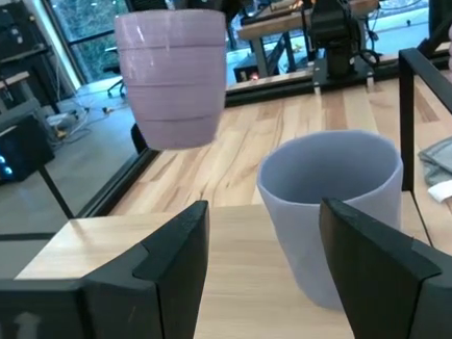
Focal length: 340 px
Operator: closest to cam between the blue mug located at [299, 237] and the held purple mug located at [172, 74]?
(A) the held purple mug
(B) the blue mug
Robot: B
